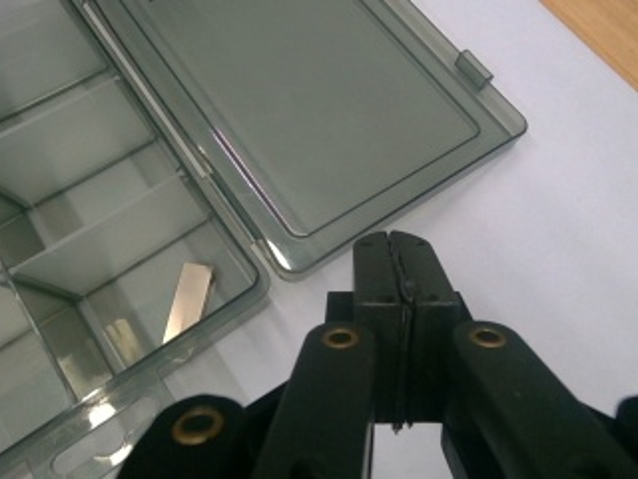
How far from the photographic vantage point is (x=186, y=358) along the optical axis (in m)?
0.170

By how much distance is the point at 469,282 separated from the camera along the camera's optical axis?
0.182 meters

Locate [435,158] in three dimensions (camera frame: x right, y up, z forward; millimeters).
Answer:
(55, 38, 201)

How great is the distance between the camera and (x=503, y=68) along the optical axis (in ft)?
0.715

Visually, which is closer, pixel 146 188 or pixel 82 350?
pixel 82 350

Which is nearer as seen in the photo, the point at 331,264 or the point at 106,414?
the point at 106,414

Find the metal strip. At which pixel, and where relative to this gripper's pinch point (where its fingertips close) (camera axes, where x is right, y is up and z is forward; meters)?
(188, 300), offset (-0.069, -0.018, 0.064)

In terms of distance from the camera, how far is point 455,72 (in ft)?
0.708

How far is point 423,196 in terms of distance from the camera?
0.192 metres

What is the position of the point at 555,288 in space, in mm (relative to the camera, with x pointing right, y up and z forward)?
(103, -21, 180)

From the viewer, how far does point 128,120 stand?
0.612ft

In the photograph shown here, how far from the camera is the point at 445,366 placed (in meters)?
0.076

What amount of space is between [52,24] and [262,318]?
0.149 m

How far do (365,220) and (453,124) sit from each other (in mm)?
67

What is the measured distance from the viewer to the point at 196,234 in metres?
0.190

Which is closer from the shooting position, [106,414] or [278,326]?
[106,414]

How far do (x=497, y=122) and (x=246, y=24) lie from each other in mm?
138

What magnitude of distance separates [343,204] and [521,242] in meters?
0.081
